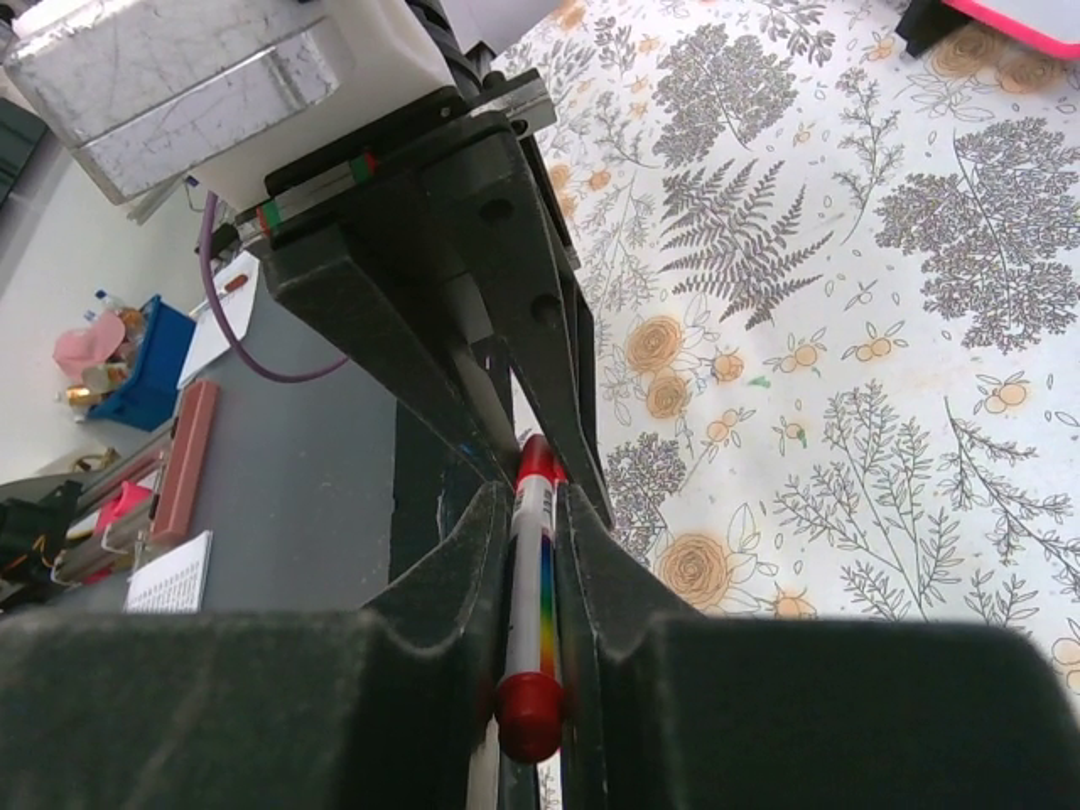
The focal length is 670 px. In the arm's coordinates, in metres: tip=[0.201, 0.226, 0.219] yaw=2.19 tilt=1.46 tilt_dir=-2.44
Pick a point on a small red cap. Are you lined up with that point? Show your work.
Small red cap: pixel (530, 696)
Going straight down, the gripper lands at: (816, 656)
Gap right in the picture ≈ 0.028 m (measured parallel to the ground, though from here the point appears left of the landing spot)
Gap up in the picture ≈ -0.048 m
Picture right, in the arm's axes = (cos(yaw), sin(yaw)) = (cos(2.19), sin(2.19)) = (-0.580, 0.814)
Picture up, in the arm's axes = (-sin(yaw), cos(yaw)) = (-0.814, -0.580)
Move = gap right × picture right + gap up × picture up = 0.028 × (-0.580, 0.814) + (-0.048) × (-0.814, -0.580) = (0.023, 0.051) m
Target = tip + move = (0.201, 0.226) + (0.023, 0.051) = (0.224, 0.277) m
Distance to move = √(0.023² + 0.051²) = 0.056 m
Lined up (within 0.02 m)? 0.056 ≥ 0.02, so no
